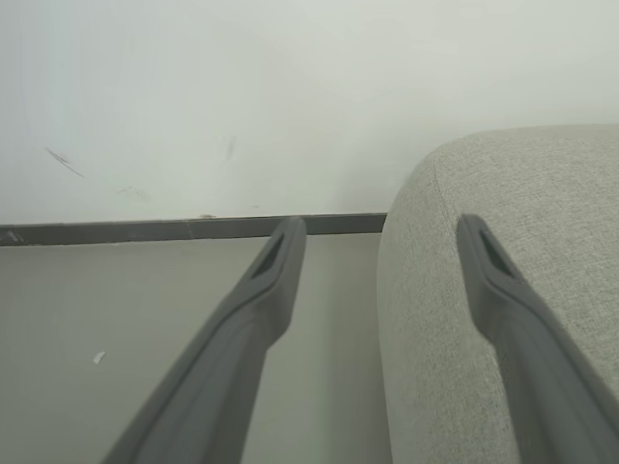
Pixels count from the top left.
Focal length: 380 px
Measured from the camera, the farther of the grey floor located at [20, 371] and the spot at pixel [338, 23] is the grey floor located at [20, 371].
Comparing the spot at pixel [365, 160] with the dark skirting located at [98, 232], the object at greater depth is the dark skirting located at [98, 232].
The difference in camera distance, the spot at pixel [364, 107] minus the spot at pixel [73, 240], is -192 mm.
